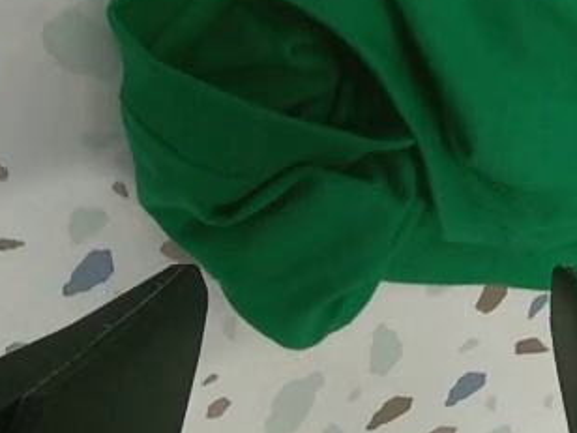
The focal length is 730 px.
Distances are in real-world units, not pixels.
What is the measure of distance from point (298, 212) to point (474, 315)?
111 millimetres

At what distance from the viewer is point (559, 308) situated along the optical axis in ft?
0.44

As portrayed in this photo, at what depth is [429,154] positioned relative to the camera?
0.19m

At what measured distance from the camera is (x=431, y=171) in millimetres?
190

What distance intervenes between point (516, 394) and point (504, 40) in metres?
0.17

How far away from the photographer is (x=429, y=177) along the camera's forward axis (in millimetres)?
192

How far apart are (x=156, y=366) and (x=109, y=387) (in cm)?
1.9

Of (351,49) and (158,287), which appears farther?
(351,49)

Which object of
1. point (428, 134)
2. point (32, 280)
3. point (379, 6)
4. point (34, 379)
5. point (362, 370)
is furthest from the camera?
point (362, 370)

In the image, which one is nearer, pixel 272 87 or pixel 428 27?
pixel 428 27

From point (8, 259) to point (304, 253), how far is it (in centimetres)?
7.5

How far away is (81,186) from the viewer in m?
0.20

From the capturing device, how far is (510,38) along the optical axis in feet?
0.58

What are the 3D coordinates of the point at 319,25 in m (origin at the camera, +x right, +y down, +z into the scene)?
(0.007, -0.045, 0.171)

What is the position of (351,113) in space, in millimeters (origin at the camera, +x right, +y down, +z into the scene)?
(17, -27, 191)

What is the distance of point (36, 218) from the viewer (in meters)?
0.20

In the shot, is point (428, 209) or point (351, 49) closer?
point (351, 49)

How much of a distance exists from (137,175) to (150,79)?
0.087ft

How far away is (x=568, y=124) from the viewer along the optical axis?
0.657ft

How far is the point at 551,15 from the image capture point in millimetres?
178

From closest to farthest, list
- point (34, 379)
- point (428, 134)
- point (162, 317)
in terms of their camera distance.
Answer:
point (34, 379) → point (162, 317) → point (428, 134)

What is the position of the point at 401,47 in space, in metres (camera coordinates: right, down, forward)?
(0.027, -0.040, 0.169)

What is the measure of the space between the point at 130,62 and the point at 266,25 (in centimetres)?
3.2
